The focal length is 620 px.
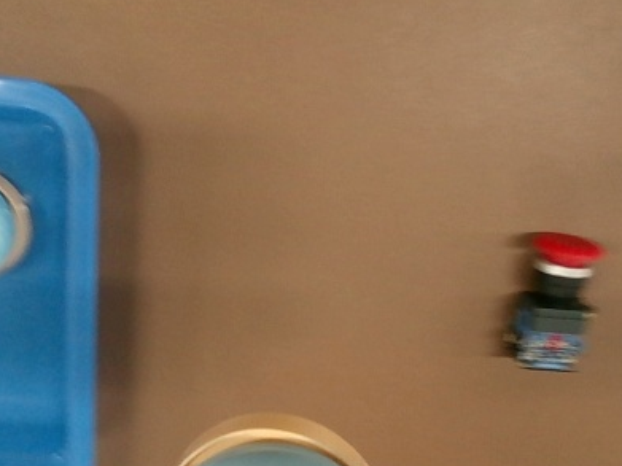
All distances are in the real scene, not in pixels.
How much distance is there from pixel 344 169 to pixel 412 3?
95mm

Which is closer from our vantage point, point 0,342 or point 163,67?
point 163,67

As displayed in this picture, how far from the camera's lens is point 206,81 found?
34.7 centimetres

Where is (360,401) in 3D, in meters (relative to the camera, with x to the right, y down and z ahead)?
(0.032, 0.109, 0.391)

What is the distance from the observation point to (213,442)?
0.149 meters

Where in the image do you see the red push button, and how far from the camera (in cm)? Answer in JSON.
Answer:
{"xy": [552, 301], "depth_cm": 35.6}

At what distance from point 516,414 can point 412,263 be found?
0.127m

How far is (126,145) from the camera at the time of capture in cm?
35.3

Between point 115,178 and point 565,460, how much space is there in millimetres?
343

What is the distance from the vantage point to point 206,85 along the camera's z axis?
0.347 m

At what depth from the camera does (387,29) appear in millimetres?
344

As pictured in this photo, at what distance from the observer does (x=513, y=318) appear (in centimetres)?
38.0

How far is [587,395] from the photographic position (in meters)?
0.395

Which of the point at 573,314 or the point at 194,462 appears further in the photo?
the point at 573,314

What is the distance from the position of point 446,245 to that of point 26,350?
266mm

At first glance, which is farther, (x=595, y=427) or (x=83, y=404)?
(x=595, y=427)

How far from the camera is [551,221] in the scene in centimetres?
37.0

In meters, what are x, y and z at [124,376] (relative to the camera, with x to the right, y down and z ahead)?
(-0.118, 0.091, 0.383)
